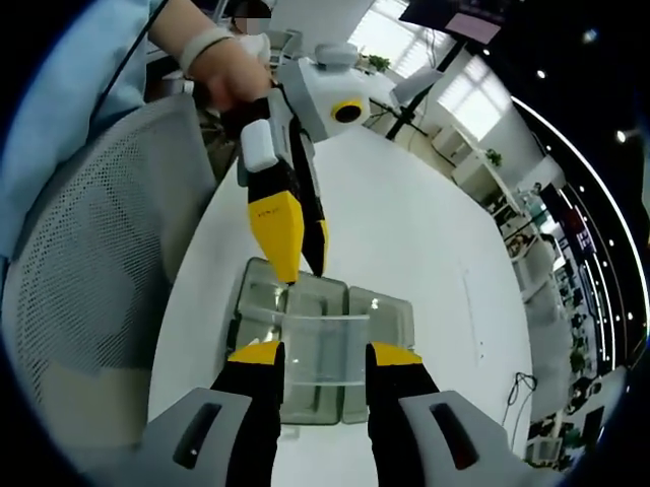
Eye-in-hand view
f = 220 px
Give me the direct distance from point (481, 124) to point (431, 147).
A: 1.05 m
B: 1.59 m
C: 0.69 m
B
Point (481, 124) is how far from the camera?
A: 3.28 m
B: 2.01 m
A
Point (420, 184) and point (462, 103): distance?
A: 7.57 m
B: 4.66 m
B
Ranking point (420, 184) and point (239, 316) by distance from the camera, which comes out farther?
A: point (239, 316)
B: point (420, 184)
B
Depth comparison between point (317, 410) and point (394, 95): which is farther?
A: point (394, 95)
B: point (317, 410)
A
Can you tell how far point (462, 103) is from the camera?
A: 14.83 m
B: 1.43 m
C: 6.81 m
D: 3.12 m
D
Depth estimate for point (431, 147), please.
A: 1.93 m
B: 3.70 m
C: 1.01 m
B
